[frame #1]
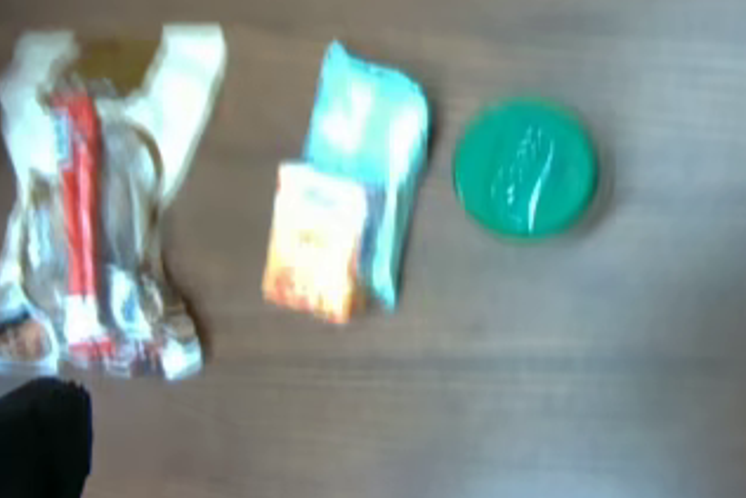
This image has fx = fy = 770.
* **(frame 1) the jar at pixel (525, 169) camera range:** 33.7cm.
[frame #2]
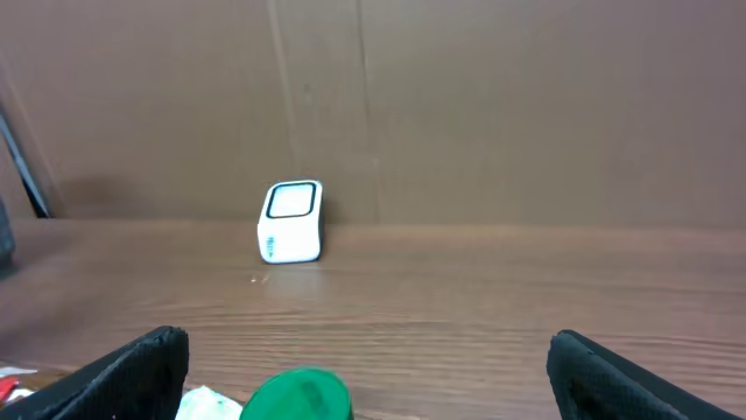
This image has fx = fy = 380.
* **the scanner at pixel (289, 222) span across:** 9.3cm.
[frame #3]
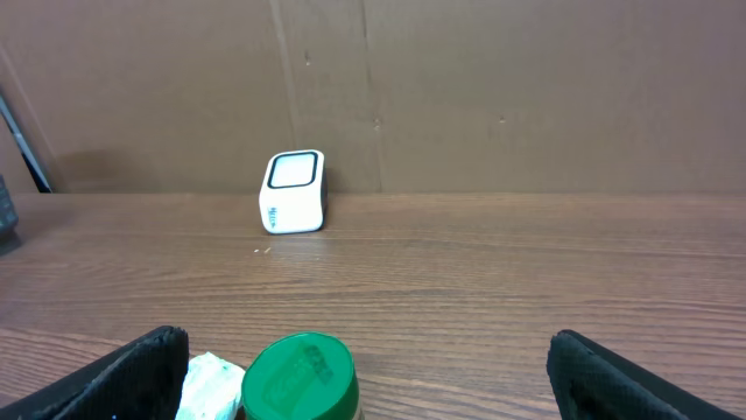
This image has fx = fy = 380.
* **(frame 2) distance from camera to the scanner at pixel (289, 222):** 54.6cm.
